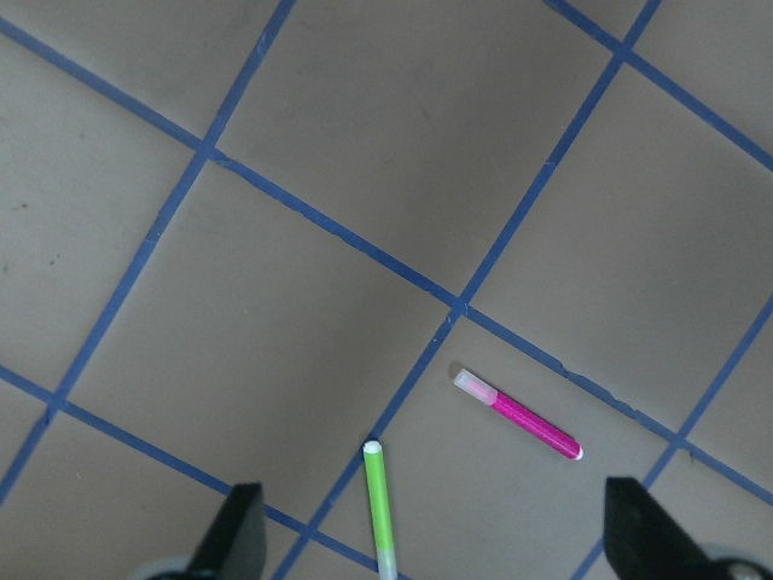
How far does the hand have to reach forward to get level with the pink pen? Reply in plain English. About 310 mm.
